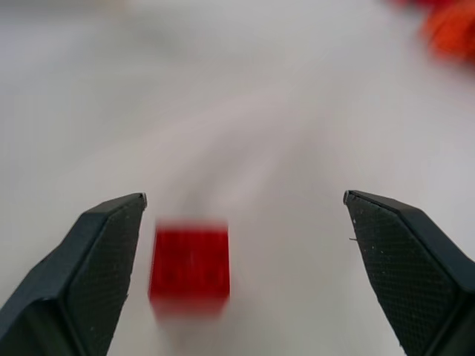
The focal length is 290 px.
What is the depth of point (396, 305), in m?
0.073
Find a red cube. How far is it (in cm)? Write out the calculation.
Position in the image: (190, 263)
Endpoints: (151, 269), (228, 269)
Size in the image = 228 − 151 = 77 px
Real size ≈ 2.9 cm
Depth = focal length × real size / size in the image = 290 × 2.9 / 77 = 10.9 cm
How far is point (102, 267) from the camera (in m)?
0.068
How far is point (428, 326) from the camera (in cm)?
6.3
